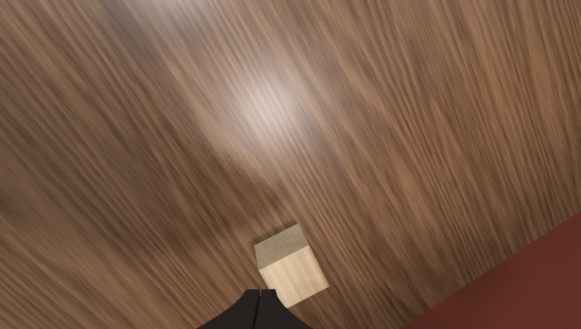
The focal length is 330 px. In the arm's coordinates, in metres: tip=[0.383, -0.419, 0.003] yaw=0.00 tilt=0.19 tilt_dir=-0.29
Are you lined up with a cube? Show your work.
Cube: pixel (290, 266)
Where the gripper would land: (247, 221)
Offset right in the picture ≈ 0.018 m
Offset up in the picture ≈ -0.014 m
Picture right, in the arm's axes = (cos(yaw), sin(yaw)) = (cos(0.00), sin(0.00)) = (1.000, 0.000)
Picture up, in the arm's axes = (-sin(yaw), cos(yaw)) = (0.000, 1.000)
Move = offset right × picture right + offset up × picture up = 0.018 × (1.000, 0.000) + (-0.014) × (0.000, 1.000) = (0.018, -0.014) m
Goal = tip + move = (0.383, -0.419) + (0.018, -0.014) = (0.401, -0.433) m
Distance to move = √(0.018² + (-0.014)²) = 0.023 m
Lined up (within 0.02 m)? 0.023 ≥ 0.02, so no
